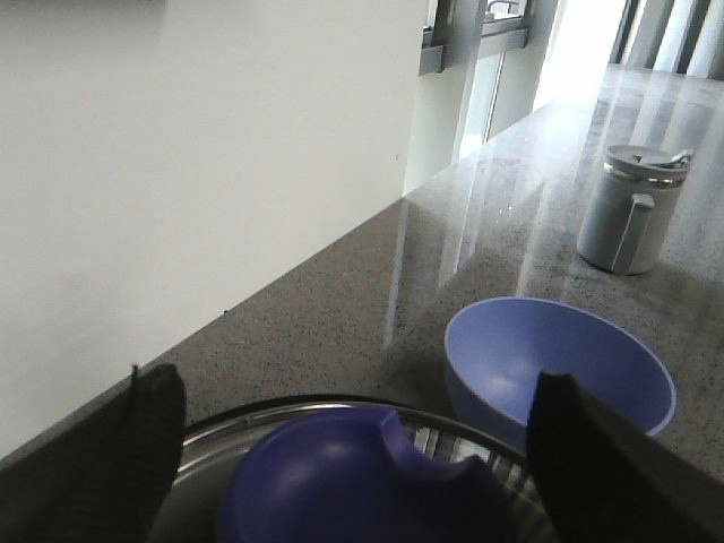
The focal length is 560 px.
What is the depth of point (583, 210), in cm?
77.5
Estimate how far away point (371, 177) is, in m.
0.65
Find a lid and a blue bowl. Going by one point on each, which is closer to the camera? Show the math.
Lid: pixel (629, 158), depth ≈ 60.1 cm
Blue bowl: pixel (503, 339), depth ≈ 43.2 cm
Comparison: 43.2 < 60.1
Closer to the camera: blue bowl
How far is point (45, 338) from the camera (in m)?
0.34
